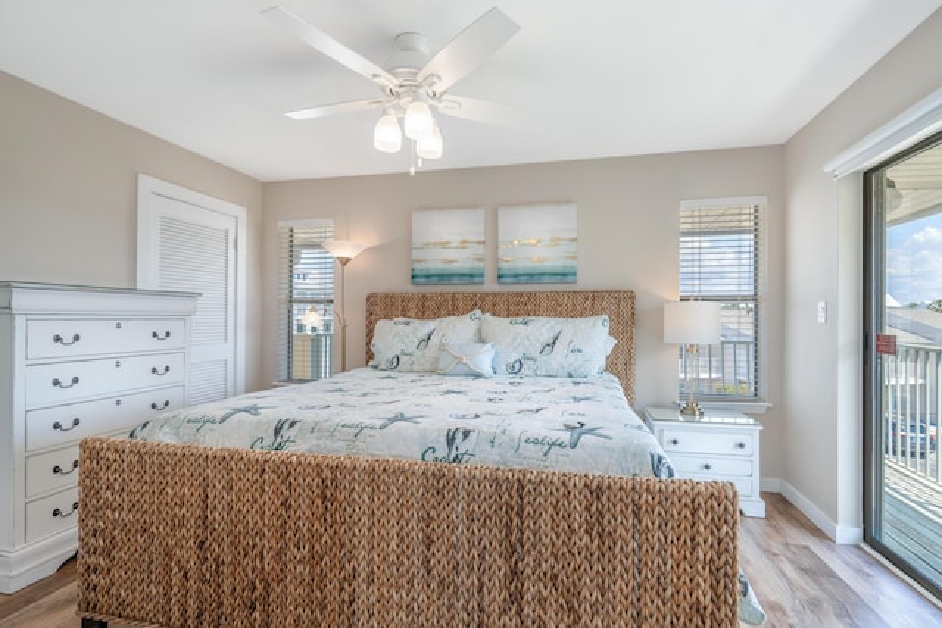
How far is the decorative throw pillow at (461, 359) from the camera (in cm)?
294.7
